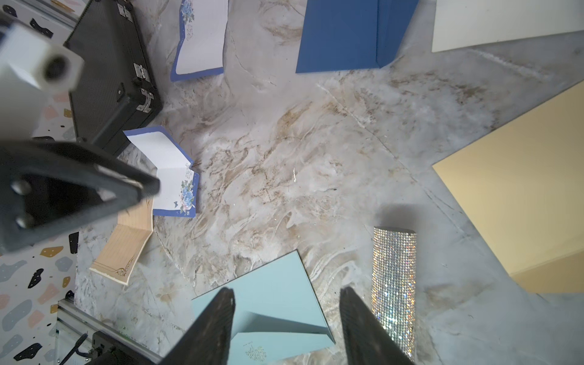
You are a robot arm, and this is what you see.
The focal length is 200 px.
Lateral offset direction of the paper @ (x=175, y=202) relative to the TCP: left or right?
Left
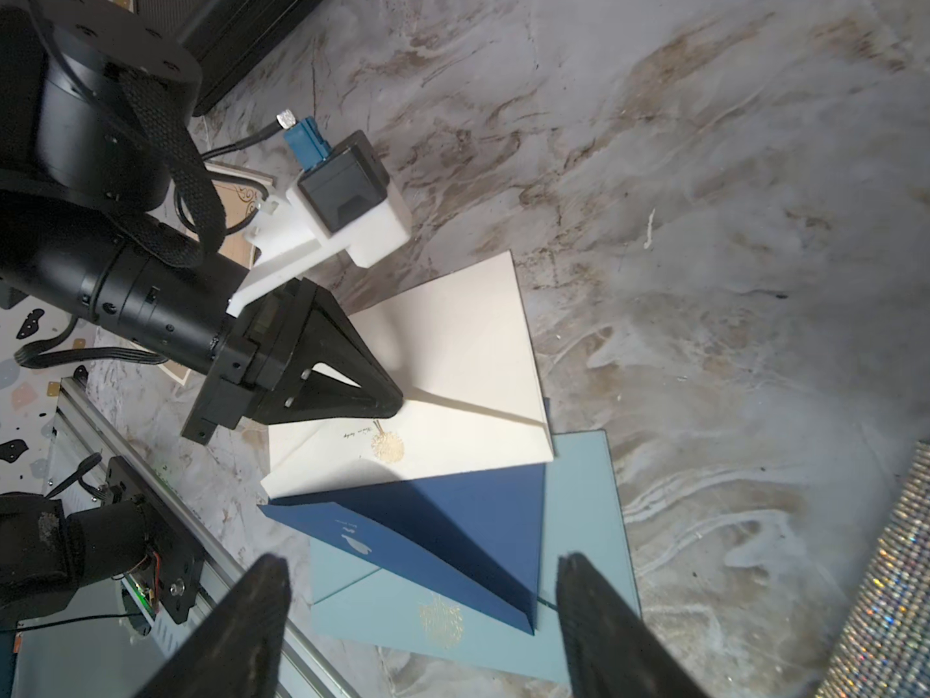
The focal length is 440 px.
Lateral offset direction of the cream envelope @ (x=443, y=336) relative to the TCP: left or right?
Right
